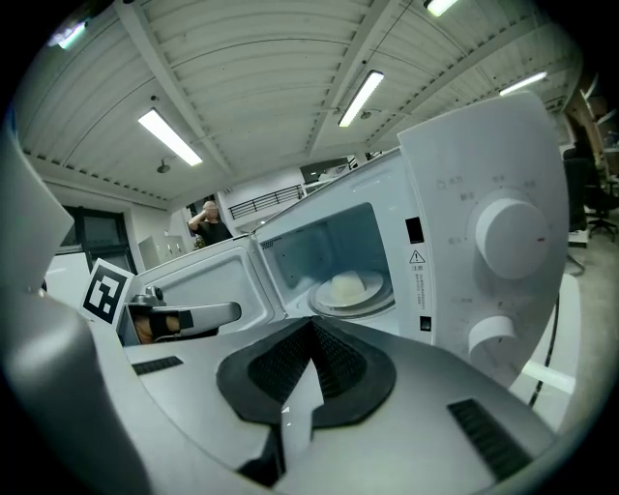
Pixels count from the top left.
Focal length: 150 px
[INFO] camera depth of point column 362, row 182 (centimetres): 12.8
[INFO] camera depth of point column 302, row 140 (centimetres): 284.5
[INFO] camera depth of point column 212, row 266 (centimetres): 27.8
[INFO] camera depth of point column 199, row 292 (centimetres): 25.7
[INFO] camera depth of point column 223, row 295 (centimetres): 28.8
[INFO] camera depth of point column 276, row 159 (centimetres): 321.2
